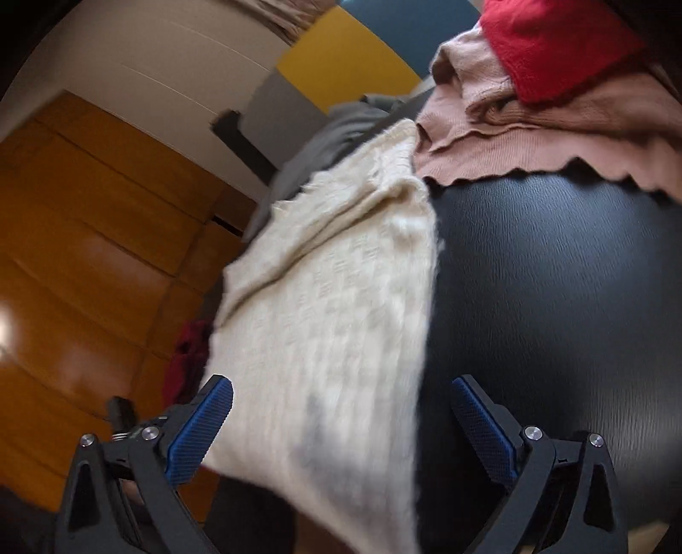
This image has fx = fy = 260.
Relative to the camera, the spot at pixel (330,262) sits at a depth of 24.9cm.
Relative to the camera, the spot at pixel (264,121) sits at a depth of 95.2cm.
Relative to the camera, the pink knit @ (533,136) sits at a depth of 13.2cm.
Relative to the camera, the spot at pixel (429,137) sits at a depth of 22.9cm.
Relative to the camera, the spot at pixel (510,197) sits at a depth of 14.1cm.
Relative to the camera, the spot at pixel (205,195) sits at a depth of 139.2cm.
